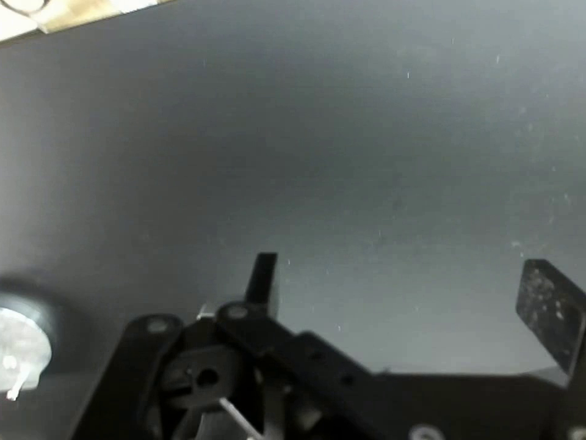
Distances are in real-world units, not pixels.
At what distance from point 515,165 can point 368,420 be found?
590 millimetres

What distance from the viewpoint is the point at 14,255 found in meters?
0.65

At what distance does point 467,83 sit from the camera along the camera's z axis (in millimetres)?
523

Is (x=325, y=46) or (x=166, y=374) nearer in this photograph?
(x=166, y=374)

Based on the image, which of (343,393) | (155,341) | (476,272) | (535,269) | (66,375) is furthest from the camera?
(66,375)

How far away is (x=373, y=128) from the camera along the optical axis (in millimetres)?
551

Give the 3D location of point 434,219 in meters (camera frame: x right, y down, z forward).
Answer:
(0.199, 0.000, 0.619)

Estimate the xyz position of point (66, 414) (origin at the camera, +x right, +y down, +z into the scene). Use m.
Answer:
(-0.390, 0.337, 0.795)

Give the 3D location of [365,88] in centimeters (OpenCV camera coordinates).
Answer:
(8.7, -15.6, 52.7)

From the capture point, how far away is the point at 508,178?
58.9cm

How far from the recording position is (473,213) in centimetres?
61.4

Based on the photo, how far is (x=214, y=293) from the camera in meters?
0.69

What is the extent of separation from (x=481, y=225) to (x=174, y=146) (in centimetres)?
43.3

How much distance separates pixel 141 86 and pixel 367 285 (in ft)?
1.35

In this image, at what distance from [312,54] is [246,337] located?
18.12 inches

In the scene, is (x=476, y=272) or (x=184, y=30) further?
(x=476, y=272)

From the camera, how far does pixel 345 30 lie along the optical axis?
0.50m

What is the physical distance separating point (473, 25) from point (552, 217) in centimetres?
30.4

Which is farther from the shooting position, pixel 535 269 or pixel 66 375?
pixel 66 375

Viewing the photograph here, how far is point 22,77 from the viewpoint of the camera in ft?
1.76

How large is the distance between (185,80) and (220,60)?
48mm

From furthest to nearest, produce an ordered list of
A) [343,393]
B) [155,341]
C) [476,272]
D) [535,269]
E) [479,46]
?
[476,272] → [479,46] → [535,269] → [155,341] → [343,393]

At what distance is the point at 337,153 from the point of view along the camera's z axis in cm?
56.9
